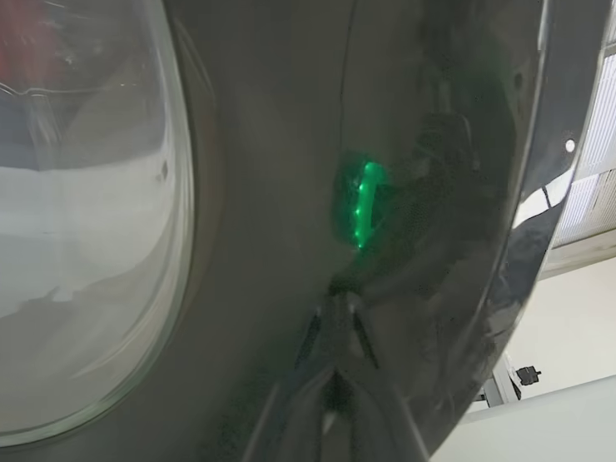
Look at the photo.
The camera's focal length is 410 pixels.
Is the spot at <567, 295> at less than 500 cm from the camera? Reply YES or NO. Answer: YES
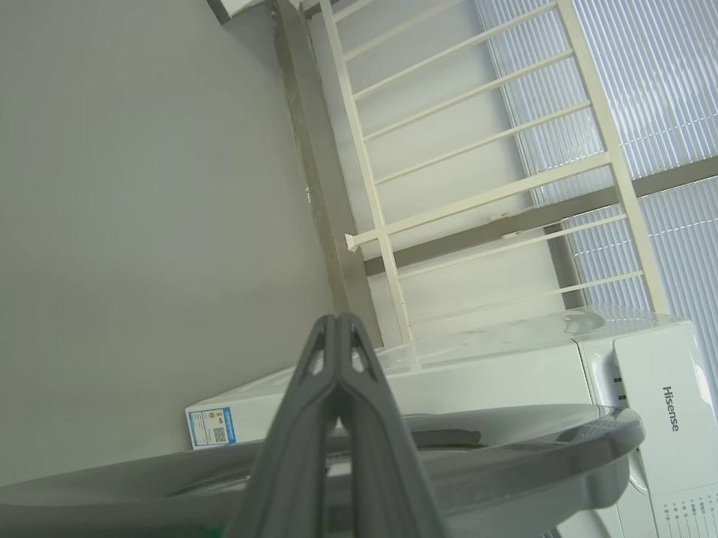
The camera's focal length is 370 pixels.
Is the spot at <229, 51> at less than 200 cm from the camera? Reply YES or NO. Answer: YES
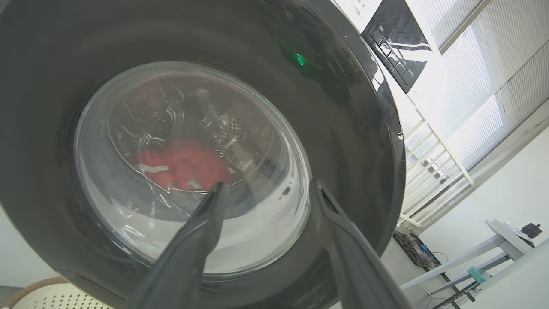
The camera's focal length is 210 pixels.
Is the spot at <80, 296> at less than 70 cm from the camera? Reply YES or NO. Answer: YES
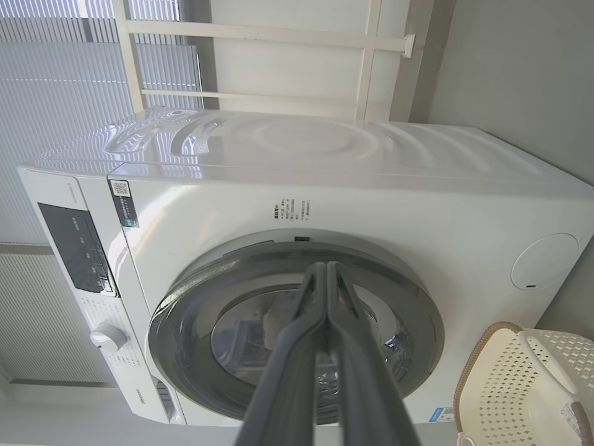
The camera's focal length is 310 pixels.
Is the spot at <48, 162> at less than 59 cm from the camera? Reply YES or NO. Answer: YES
